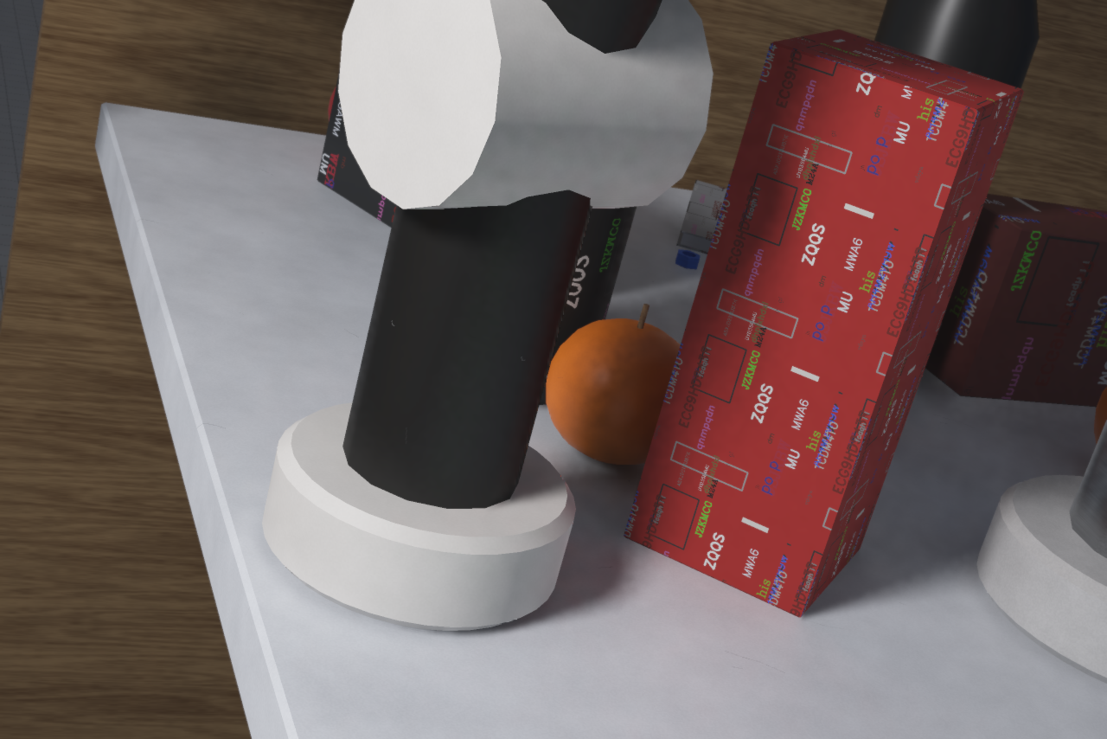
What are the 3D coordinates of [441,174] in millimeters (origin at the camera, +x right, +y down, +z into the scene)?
(-32, -56, 485)

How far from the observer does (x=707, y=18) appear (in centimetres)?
144.7

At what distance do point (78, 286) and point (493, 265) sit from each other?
0.939 m

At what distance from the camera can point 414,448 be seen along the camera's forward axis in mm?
534

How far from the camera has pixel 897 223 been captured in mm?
558

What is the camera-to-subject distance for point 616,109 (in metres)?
0.495

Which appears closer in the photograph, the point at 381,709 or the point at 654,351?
the point at 381,709

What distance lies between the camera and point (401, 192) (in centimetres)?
50.0

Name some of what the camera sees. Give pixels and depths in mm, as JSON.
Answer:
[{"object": "nut", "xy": [687, 259], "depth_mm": 965}]

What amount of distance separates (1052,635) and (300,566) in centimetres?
28.4

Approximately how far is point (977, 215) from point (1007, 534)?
0.127m

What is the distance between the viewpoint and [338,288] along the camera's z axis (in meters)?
0.799

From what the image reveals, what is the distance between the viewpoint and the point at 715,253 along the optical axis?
0.589 metres

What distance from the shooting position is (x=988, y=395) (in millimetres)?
886

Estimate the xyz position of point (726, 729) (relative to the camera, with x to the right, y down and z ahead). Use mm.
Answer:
(54, 113, 528)

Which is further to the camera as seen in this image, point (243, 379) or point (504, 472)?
point (243, 379)

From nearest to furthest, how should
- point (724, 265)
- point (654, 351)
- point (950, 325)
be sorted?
point (724, 265)
point (654, 351)
point (950, 325)

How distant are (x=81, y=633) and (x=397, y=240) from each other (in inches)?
43.00
